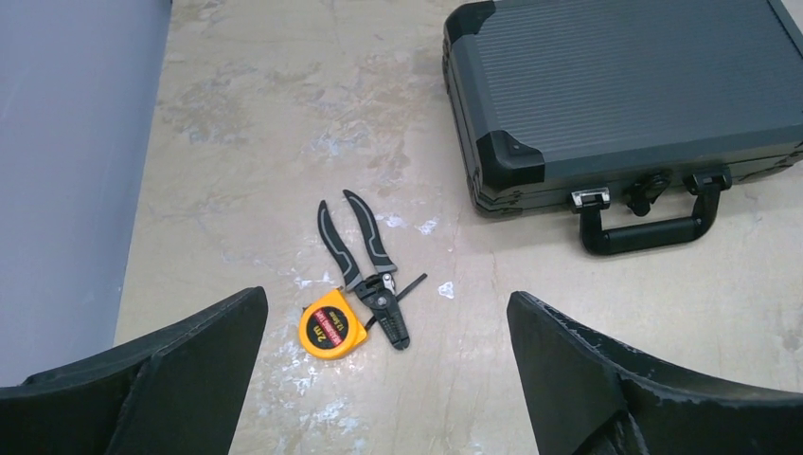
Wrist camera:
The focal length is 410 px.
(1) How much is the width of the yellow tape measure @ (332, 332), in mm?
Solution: 55
